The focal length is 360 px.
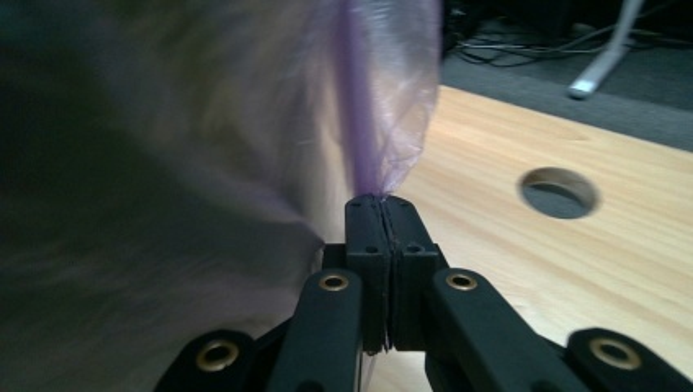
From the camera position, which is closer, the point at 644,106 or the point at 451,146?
the point at 451,146

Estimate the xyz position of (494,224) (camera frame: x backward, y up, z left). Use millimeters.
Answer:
(-231, -19, -97)

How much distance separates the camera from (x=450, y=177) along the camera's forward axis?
0.266m

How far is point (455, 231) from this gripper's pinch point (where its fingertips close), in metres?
0.136

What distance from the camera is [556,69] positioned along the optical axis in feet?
4.837

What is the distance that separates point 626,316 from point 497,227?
0.257 ft

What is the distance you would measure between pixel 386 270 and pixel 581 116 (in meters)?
1.469

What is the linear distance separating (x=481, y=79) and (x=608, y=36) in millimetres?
573

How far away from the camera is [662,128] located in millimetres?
1156

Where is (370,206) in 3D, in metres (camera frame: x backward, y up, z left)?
(-0.107, -0.003, -0.007)

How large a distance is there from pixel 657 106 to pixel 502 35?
2.491ft

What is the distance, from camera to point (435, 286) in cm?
6.8

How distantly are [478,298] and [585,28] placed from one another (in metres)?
1.962

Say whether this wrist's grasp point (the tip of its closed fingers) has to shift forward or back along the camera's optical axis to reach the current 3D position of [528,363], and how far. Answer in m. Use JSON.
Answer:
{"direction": "back", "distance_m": 0.064}

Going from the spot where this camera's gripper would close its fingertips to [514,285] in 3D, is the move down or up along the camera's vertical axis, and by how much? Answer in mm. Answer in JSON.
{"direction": "down", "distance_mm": 44}

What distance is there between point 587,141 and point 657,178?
0.170ft

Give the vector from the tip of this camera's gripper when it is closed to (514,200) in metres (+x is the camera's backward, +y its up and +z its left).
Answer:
(-0.131, 0.004, -0.106)

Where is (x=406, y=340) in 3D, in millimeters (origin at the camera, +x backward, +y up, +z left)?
(-78, -32, -13)

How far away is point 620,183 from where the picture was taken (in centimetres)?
23.9

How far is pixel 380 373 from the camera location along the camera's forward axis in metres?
0.179

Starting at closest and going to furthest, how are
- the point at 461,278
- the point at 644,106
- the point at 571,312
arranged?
the point at 461,278, the point at 571,312, the point at 644,106

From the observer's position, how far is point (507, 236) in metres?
0.224

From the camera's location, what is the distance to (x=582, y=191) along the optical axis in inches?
9.59

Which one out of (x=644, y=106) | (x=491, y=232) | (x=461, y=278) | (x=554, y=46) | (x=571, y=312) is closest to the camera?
(x=461, y=278)

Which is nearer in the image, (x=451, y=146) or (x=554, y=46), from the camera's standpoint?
(x=451, y=146)

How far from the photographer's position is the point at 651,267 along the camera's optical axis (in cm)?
19.7

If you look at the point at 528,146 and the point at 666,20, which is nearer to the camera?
the point at 528,146
